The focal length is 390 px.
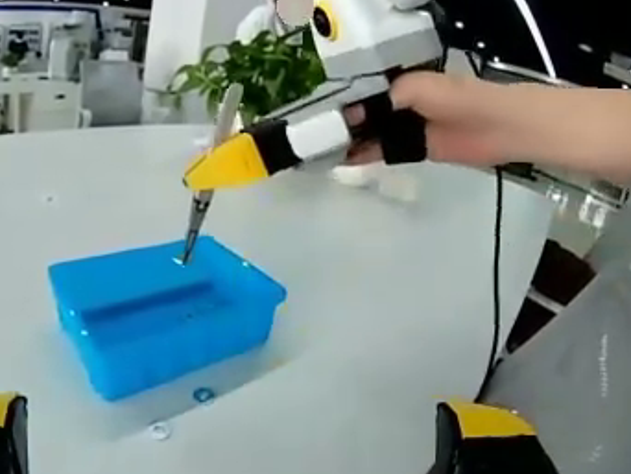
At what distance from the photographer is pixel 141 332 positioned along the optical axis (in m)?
0.299

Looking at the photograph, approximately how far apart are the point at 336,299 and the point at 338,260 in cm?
9.6

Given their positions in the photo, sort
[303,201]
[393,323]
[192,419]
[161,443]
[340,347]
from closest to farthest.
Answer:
[161,443]
[192,419]
[340,347]
[393,323]
[303,201]

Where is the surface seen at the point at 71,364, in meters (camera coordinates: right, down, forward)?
(-0.183, 0.103, 0.246)

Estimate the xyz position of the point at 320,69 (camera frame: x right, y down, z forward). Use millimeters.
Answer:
(19, -336, 736)

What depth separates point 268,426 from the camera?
25.1 centimetres

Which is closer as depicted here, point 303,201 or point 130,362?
point 130,362

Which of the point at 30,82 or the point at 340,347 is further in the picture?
the point at 30,82

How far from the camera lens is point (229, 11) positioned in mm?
2746

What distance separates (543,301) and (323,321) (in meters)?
0.840

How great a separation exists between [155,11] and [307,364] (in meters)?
3.764

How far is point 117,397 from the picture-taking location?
229 millimetres

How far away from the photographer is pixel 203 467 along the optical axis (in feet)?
0.676

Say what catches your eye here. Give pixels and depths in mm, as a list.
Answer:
- blue rectangular plastic container (165, 308): 336 mm
- thin metal tweezers (198, 220): 242 mm

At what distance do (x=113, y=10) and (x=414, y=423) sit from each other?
519.0 cm

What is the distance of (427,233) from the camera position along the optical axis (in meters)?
0.698

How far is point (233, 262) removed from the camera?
364mm

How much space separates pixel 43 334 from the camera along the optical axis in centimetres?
26.2
